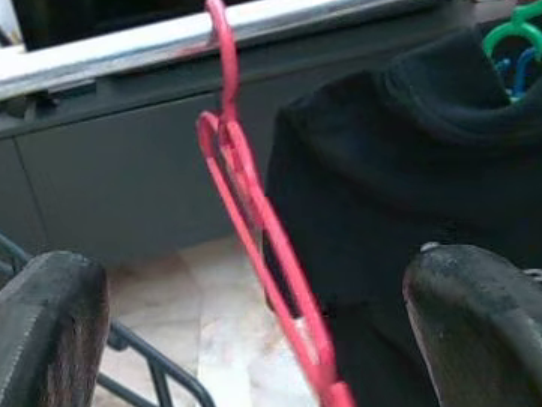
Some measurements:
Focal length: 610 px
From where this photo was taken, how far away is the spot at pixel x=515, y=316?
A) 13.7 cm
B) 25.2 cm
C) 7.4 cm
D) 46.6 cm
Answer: C)
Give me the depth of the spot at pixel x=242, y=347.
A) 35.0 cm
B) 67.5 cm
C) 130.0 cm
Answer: C)
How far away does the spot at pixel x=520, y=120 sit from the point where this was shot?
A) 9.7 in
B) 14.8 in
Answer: B)
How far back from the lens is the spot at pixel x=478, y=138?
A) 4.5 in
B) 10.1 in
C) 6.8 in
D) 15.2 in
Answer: D)
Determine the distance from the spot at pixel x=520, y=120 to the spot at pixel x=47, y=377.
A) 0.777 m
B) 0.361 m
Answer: B)
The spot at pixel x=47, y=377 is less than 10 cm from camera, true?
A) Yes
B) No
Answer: A)
